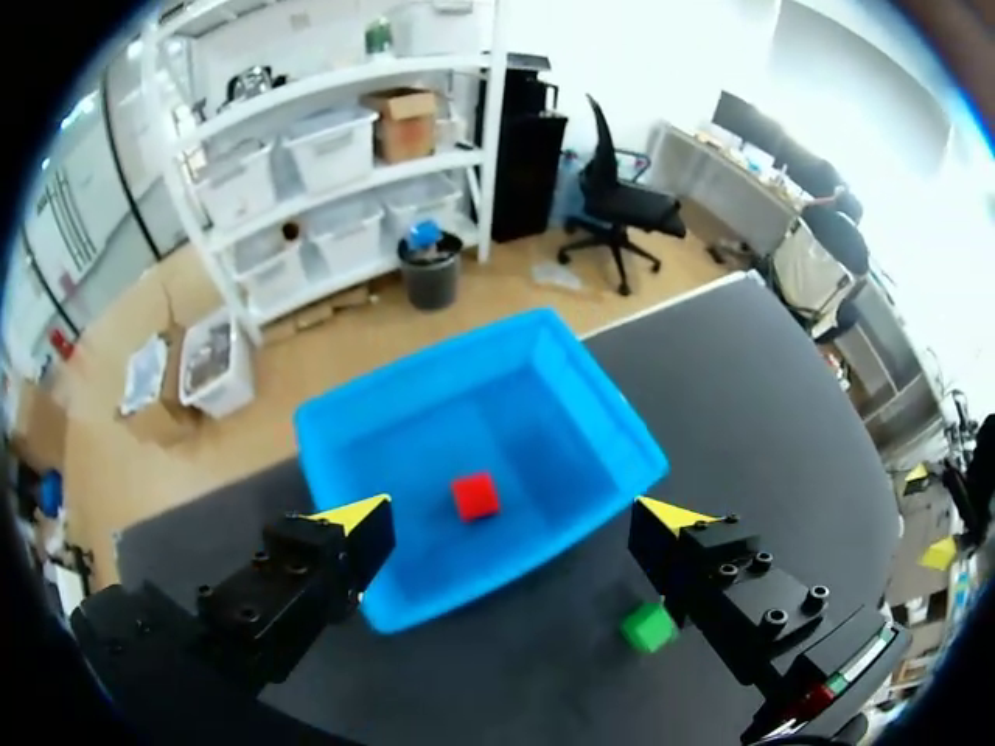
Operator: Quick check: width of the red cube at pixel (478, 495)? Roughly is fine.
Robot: ~3 centimeters.
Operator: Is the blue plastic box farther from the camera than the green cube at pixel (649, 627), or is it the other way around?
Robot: The blue plastic box.
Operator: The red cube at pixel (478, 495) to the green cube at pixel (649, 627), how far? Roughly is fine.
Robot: ~18 centimeters.
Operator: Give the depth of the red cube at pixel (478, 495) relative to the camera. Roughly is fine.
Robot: ~23 centimeters.
